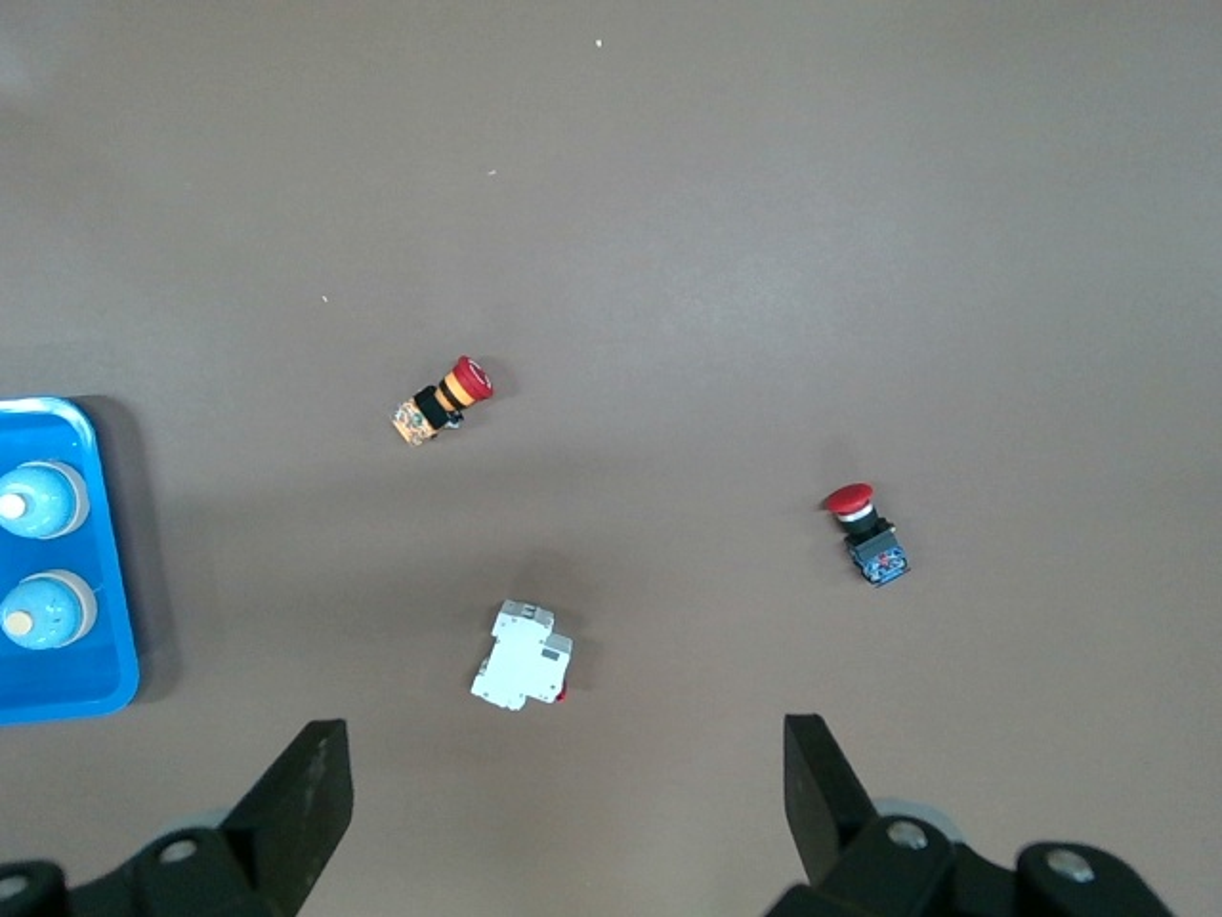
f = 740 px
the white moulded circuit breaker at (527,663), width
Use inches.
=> ~2 inches
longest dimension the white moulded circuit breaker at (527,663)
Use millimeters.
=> ~84 millimeters
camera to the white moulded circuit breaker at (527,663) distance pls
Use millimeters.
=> ~590 millimeters
